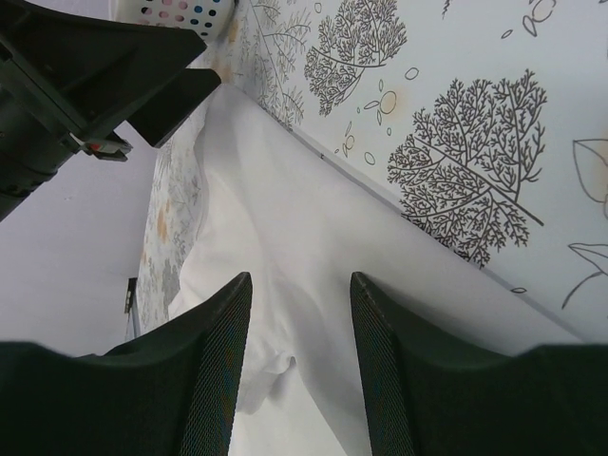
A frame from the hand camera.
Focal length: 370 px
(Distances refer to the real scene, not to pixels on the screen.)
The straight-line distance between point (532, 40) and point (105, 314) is 33.7 inches.
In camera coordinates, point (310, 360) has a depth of 6.8 inches.
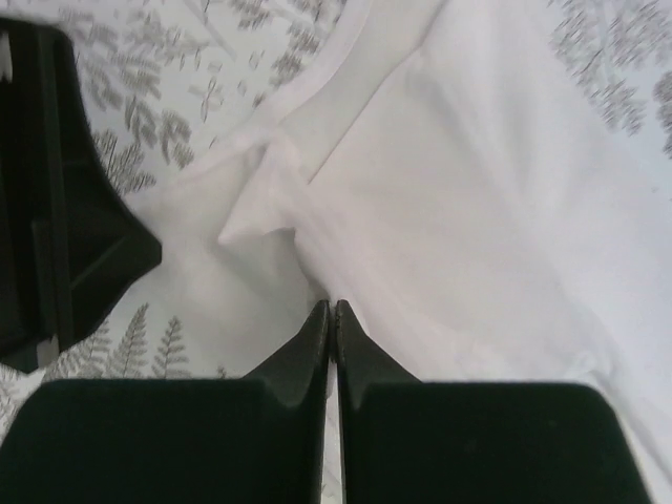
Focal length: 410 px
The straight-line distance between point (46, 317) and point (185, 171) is 4.5 inches.
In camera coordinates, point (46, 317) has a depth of 4.8 inches.
